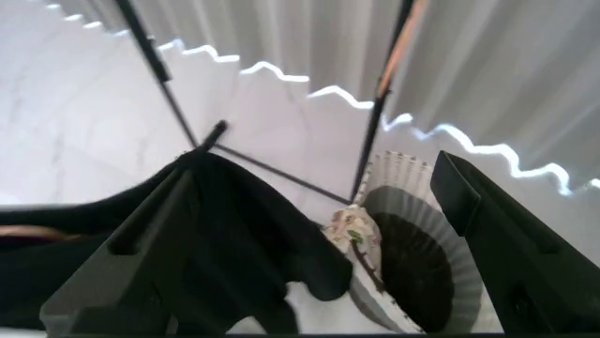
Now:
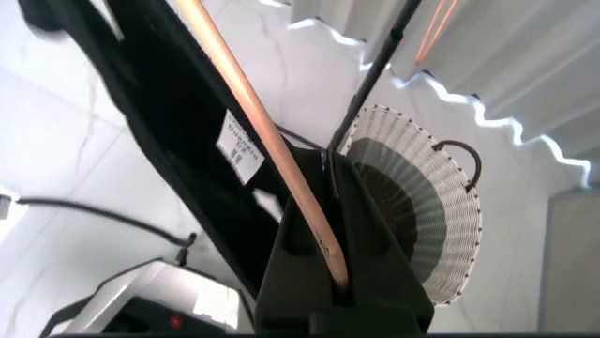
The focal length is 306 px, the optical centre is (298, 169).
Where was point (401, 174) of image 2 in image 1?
[428, 220]
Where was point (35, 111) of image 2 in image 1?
[92, 181]
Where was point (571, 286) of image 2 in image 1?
out of view
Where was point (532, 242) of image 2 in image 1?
out of view
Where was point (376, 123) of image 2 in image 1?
[392, 170]
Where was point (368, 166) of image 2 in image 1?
[394, 215]
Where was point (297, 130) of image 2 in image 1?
[322, 186]
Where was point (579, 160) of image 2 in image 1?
out of view
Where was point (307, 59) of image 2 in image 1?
[329, 119]
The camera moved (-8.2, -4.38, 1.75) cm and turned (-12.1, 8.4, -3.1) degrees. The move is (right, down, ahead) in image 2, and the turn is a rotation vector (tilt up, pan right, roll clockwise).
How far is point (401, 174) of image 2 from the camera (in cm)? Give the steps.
In image 1: (428, 220)
Lens distortion: small
Corrected for the turn = (428, 220) rotated by (12.1, -8.4, 3.1) degrees = (375, 159)
Disparity in x = 375 - 401 = -26 px
Pixels from centre = 375 - 298 = 77 px
Depth = (focal length × move right - pixels from centre × move ahead) / disparity = (306 × (-8.2) - 77 × 1.75) / (-26) = (-2509.2 - 134.75) / (-26) = -2643.95 / (-26) = 101.7 cm
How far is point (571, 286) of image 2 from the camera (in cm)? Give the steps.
In image 1: out of view, so can't triangulate
Estimated depth ≈ 110.4 cm
